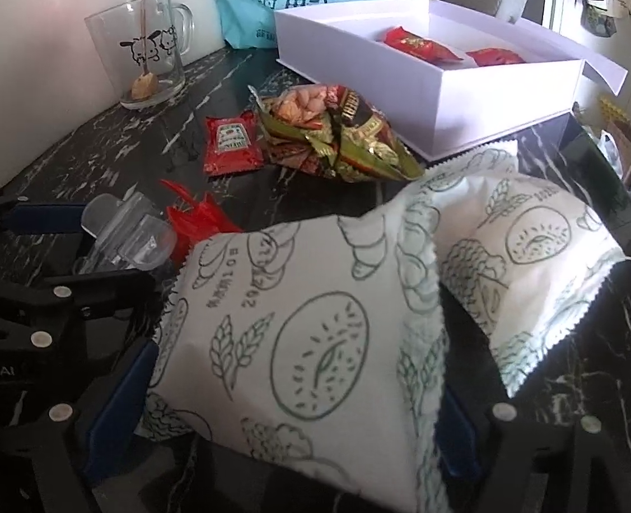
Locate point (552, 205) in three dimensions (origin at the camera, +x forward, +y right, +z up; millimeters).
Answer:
(105, 89, 18)

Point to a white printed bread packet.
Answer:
(302, 339)

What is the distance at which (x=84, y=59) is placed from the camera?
0.817 ft

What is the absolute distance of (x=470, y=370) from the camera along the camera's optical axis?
0.393ft

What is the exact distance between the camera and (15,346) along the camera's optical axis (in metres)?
0.069

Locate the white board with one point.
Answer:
(33, 25)

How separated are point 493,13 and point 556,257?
2.011 ft

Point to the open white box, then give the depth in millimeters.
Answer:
(425, 98), 175 millimeters

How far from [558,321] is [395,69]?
164mm

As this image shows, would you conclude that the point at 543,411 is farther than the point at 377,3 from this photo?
No

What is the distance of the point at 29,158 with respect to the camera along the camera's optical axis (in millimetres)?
249

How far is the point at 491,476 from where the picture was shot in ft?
0.172

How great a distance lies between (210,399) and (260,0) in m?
0.369

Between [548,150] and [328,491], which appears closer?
[328,491]

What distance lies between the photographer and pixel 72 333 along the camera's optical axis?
0.099 metres

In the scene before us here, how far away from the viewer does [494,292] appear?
112mm

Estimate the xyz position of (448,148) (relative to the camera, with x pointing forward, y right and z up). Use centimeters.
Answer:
(19.9, 8.5, 6.7)

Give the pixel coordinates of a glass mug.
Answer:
(142,47)

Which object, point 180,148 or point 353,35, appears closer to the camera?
point 353,35

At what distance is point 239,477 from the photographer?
0.099m

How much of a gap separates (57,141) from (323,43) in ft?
0.929
